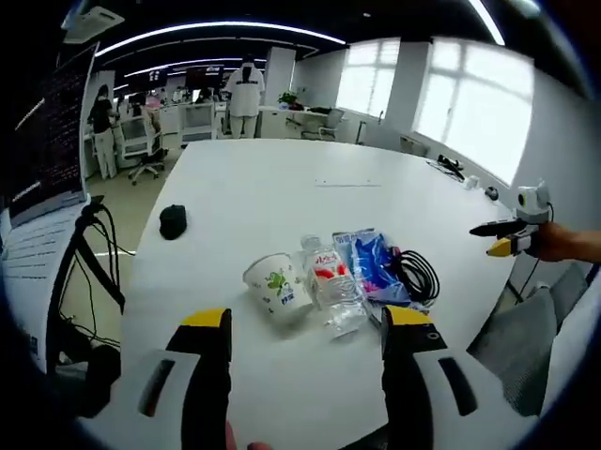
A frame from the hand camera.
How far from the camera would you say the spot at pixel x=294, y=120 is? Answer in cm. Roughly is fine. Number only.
333
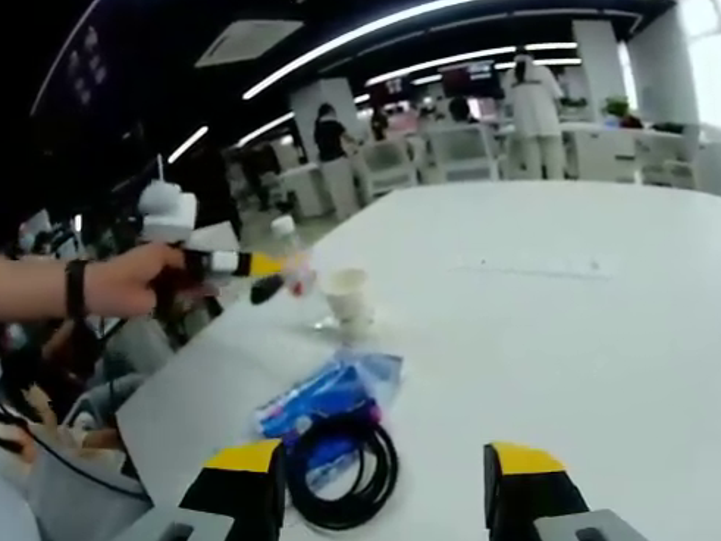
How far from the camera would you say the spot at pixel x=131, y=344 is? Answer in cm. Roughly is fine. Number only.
127
